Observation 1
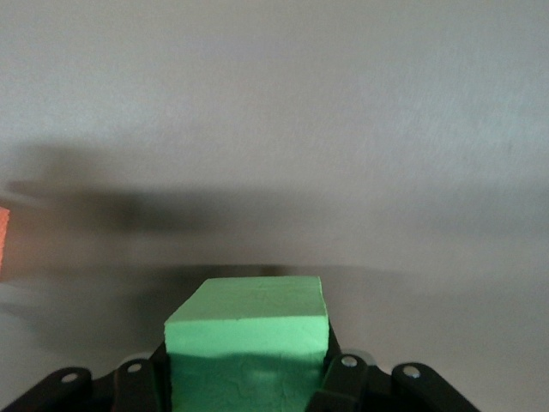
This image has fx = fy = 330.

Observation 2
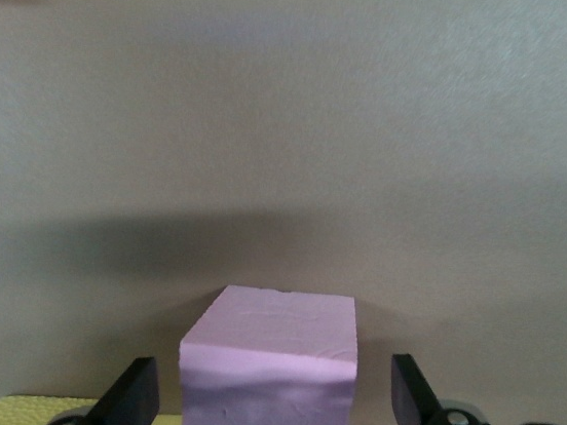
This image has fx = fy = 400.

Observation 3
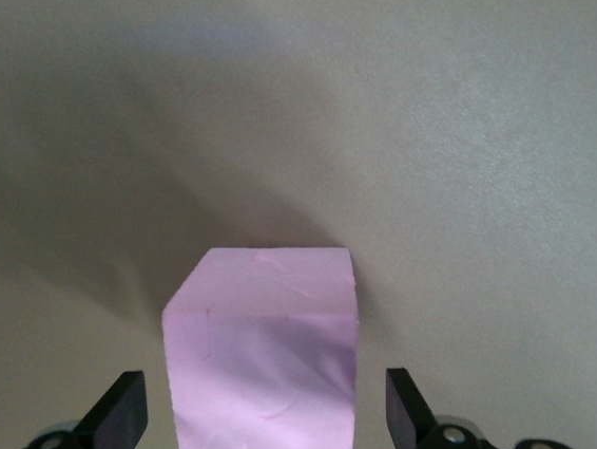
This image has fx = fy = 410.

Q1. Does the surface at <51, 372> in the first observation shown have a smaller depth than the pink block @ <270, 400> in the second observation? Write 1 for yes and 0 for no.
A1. 0

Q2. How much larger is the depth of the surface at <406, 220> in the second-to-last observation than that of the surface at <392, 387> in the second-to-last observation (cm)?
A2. 3.3 centimeters

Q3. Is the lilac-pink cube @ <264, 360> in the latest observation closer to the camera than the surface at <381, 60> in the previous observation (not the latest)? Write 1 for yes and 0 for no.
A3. 1

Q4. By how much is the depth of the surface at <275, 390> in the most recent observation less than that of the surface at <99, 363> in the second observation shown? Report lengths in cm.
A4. 8.2 centimeters

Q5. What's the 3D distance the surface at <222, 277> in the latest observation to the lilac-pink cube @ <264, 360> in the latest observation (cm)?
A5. 3.7 centimeters

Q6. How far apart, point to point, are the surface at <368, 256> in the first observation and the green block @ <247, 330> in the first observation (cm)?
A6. 11.6 centimeters

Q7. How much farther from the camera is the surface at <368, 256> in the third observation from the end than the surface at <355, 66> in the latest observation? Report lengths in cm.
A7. 5.0 centimeters

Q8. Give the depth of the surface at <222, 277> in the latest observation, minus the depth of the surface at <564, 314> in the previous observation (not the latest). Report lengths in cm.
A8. -2.5 centimeters

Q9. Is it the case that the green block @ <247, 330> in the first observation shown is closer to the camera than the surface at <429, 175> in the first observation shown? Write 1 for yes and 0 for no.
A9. 1

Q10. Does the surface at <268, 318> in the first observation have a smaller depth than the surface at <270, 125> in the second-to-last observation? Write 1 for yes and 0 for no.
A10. 1

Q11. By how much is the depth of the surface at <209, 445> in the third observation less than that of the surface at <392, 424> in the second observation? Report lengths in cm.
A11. 5.8 centimeters

